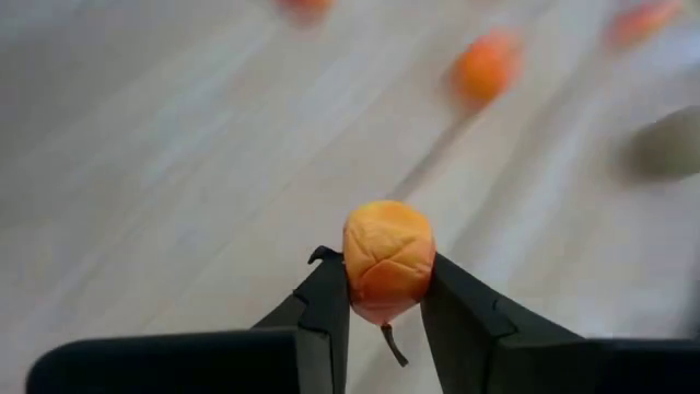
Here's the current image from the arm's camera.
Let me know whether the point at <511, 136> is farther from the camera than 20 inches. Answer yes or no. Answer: no
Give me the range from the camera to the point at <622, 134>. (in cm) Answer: roughly 29.7 centimetres
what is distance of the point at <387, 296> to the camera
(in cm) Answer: roughly 9.3 centimetres
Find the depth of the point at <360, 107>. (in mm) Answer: roughly 223 millimetres
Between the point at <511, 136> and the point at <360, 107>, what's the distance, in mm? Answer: roughly 116 millimetres
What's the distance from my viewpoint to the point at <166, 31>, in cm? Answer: roughly 19.6 centimetres
